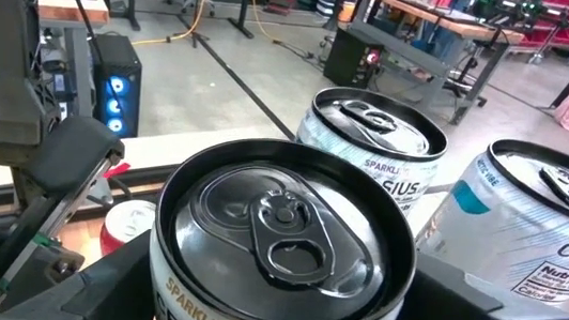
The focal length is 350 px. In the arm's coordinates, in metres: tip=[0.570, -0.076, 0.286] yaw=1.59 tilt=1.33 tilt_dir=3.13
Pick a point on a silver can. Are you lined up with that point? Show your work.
Silver can: at (501, 229)
Where the gripper would land if lowered vertically: (267, 245)
Error right in the image: about 0.085 m
Error up in the image: about 0.014 m
Image right, in the arm's axes = (cos(yaw), sin(yaw)) = (cos(1.59), sin(1.59)) = (-0.019, 1.000)
Image up, in the arm's axes = (-sin(yaw), cos(yaw)) = (-1.000, -0.019)
Move = error right * image right + error up * image up = 0.085 * (-0.019, 1.000) + 0.014 * (-1.000, -0.019) = (-0.016, 0.085) m
Target = tip + move = (0.570, -0.076) + (-0.016, 0.085) = (0.554, 0.009) m
Length of the move = sqrt((-0.016)^2 + 0.085^2) = 0.086 m
Lined up (within 0.02 m)? 0.086 >= 0.02, so no
